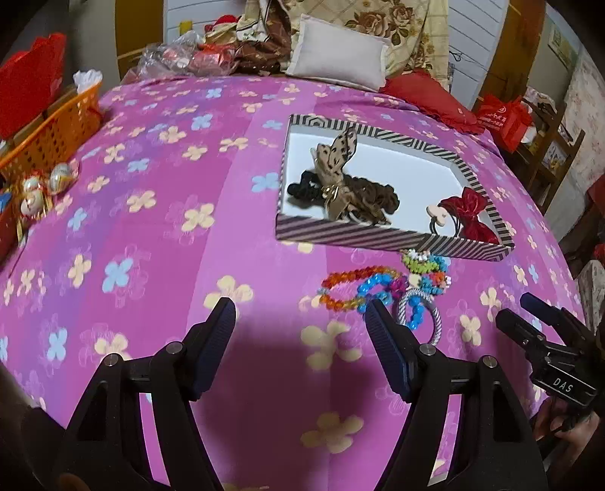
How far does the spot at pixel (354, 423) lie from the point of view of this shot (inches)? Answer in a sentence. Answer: The camera is 5.3 inches from the spot at pixel (354, 423).
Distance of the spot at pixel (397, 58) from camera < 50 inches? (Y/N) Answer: Y
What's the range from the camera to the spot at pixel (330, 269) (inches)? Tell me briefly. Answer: About 8.4 inches.
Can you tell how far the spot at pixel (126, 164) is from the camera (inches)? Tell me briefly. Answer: 10.7 inches, roughly.
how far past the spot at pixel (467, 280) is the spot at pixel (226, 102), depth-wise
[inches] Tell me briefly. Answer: Around 7.8 inches deeper.
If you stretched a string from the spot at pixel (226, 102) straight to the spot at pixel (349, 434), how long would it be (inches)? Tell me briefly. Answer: About 22.9 inches apart.
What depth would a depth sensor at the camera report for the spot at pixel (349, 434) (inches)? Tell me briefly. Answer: Roughly 5.1 inches from the viewpoint.
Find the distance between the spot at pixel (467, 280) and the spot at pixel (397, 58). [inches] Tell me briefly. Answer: Roughly 42.6 inches.
